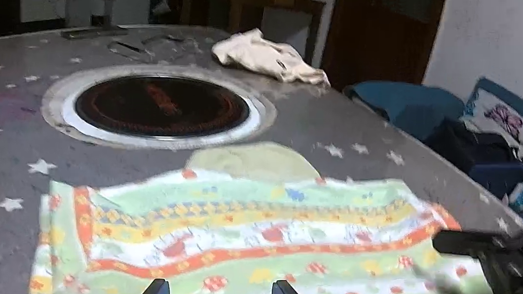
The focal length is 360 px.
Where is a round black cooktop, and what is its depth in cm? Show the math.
Position in the image: (130, 105)
Edges: (75, 103), (249, 110)
Span in the image = sqrt((249 - 75)^2 + (110 - 103)^2) = 174 px
Actual span: about 23.6 cm
Distance = focal length * actual span / span in the image = 360 * 23.6 / 174 = 48.8 cm
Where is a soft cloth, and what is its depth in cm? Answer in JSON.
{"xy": [219, 236], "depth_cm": 23.0}
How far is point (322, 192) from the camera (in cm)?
29.5
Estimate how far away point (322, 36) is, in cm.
243.3
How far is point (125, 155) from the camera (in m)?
0.34
